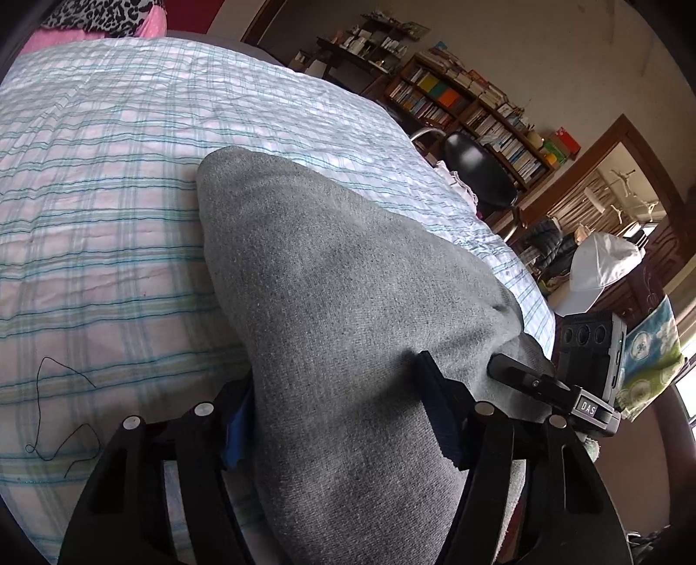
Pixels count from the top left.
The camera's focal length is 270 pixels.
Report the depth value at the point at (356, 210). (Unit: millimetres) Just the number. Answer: 159
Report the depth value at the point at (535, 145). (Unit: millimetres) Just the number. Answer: 1410
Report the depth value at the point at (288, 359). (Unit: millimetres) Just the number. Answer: 88
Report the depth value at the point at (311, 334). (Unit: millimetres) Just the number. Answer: 94
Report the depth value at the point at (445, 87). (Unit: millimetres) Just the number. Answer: 1767
